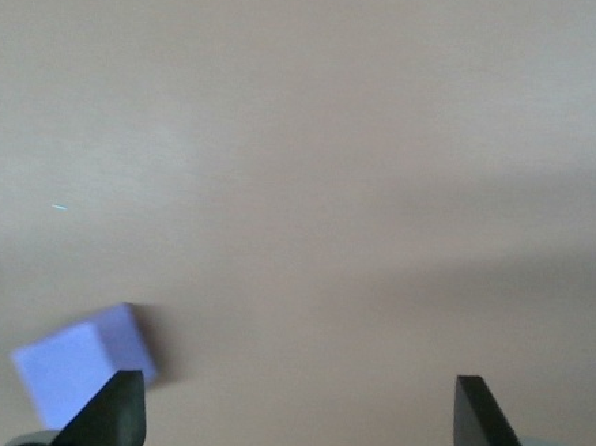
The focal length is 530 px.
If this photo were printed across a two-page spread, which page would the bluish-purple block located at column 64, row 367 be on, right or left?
left
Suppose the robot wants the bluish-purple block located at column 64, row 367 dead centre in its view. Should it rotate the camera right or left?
left
